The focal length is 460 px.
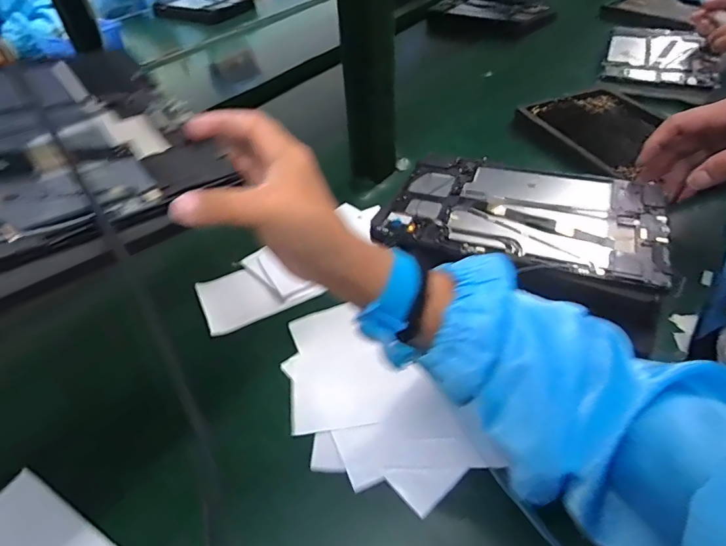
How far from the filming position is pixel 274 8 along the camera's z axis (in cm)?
141.4

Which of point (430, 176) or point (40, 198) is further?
point (430, 176)

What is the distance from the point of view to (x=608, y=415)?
0.780 ft

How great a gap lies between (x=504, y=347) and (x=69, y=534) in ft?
1.00

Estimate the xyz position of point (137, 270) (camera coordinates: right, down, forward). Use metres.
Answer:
(-0.226, -0.003, 0.460)

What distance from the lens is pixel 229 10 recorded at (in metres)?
1.17

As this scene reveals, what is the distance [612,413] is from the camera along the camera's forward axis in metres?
0.24

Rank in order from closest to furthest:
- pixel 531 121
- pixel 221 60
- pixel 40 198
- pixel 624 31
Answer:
pixel 40 198
pixel 531 121
pixel 624 31
pixel 221 60

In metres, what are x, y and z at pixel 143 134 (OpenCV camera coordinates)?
(-0.126, -0.080, 0.263)

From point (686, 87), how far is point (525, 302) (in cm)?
61.5

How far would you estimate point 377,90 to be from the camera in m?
0.50

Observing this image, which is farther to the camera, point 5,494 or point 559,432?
point 5,494

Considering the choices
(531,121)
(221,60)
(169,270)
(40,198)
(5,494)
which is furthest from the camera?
(221,60)

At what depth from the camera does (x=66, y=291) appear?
42.1 cm

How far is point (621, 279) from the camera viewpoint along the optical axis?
36.0 cm

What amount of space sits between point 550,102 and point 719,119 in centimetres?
29.1

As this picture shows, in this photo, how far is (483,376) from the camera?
0.25 metres

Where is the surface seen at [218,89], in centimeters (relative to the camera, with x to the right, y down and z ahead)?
(-54.5, -69.1, 173.1)

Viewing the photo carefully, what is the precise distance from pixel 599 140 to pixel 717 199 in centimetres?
16.4

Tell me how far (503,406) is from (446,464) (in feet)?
0.30

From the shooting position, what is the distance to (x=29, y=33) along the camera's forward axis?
0.97 m

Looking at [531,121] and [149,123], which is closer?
[149,123]

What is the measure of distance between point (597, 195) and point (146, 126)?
15.52 inches
